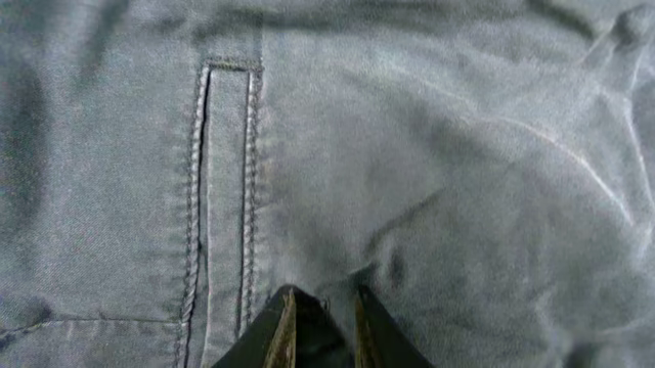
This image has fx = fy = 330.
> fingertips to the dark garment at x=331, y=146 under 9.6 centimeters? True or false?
True.
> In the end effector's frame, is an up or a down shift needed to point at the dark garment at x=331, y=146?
Up.
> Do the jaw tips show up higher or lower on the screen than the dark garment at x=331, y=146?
Lower.
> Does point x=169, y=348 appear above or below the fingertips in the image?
Below.
